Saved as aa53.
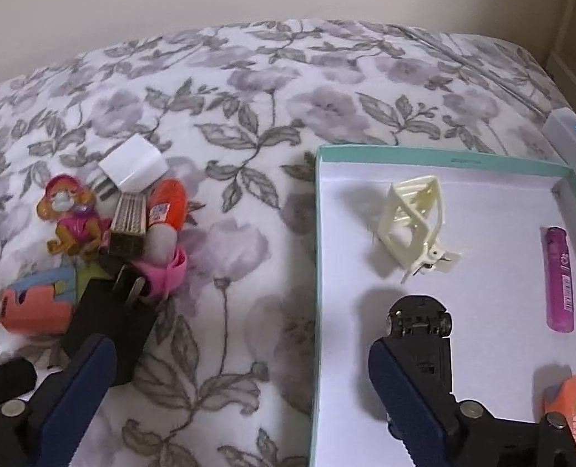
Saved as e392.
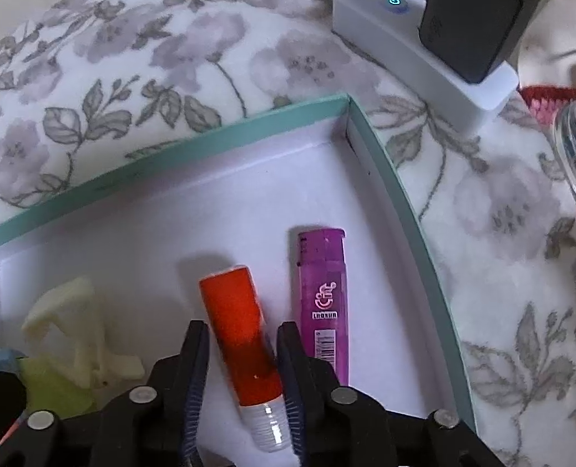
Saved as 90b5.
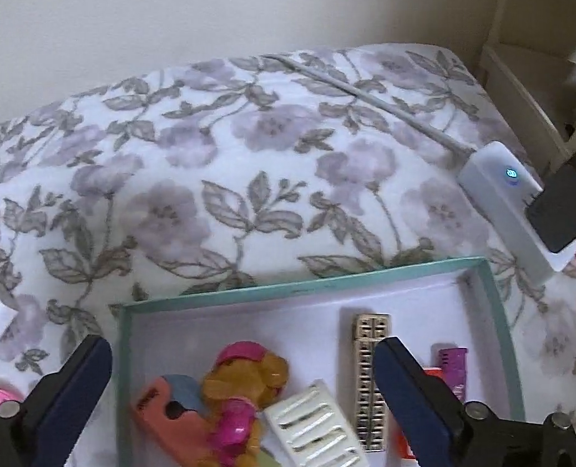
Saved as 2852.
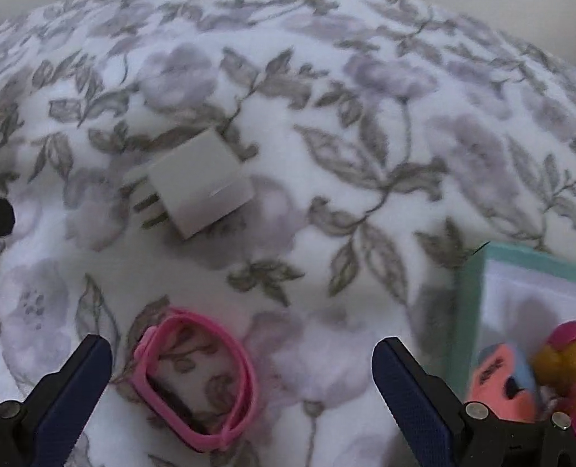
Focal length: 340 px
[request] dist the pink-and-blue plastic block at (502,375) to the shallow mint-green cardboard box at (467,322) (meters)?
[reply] 0.031 m.
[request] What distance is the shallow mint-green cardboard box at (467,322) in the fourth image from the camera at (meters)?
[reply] 0.133 m.
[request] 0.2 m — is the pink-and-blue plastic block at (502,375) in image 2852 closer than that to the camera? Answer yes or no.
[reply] Yes.
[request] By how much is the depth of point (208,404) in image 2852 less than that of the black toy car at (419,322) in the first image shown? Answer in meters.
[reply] 0.024 m.
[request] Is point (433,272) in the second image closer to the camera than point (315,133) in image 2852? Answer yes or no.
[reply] Yes.
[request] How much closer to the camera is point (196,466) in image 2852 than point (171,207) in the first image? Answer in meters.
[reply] 0.083 m.
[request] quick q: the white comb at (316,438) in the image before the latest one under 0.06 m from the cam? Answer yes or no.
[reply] No.
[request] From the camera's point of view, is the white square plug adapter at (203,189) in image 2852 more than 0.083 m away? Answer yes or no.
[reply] Yes.
